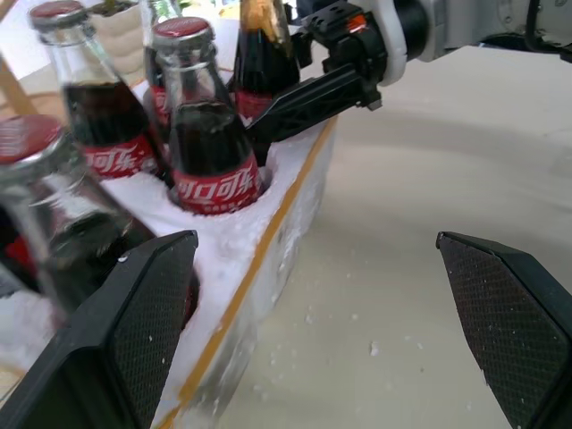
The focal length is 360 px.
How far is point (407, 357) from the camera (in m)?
0.228
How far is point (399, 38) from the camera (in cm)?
20.8
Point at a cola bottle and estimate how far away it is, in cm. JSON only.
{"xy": [215, 170], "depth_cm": 19.1}
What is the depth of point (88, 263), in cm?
12.5
